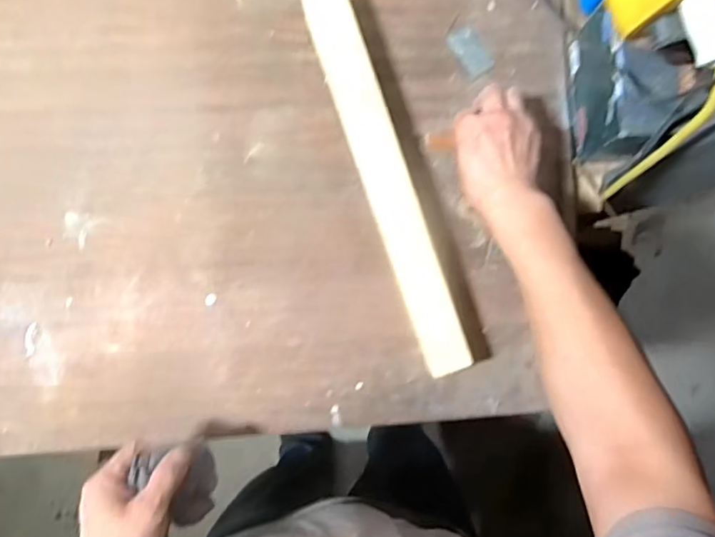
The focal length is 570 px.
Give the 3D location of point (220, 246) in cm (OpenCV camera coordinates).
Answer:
(-14.2, -2.2, 60.1)

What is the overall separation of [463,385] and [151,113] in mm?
433

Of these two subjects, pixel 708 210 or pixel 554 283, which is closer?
pixel 554 283

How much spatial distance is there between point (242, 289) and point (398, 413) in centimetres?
21.3

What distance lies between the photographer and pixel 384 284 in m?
0.61

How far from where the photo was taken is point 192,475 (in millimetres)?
506

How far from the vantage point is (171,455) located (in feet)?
1.60

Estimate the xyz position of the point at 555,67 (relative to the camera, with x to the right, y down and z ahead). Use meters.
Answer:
(0.217, -0.220, 0.621)

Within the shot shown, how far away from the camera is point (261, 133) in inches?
23.89

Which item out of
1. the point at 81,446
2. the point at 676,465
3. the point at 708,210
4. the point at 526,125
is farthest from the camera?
the point at 708,210

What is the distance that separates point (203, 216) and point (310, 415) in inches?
9.26

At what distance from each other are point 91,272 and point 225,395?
18.8 centimetres

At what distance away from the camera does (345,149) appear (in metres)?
0.61

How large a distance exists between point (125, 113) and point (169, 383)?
283 mm

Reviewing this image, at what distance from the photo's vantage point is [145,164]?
23.83 inches

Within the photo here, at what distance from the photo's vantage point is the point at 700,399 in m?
1.52

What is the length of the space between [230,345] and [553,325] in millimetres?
331

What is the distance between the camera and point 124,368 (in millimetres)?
603

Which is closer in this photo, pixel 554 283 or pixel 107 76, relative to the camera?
pixel 554 283

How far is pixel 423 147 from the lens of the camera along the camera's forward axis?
0.61 metres

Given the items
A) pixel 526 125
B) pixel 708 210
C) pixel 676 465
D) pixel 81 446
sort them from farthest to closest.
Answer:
1. pixel 708 210
2. pixel 81 446
3. pixel 526 125
4. pixel 676 465

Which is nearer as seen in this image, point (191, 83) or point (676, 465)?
point (676, 465)

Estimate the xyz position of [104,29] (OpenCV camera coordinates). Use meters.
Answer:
(-0.259, -0.245, 0.617)
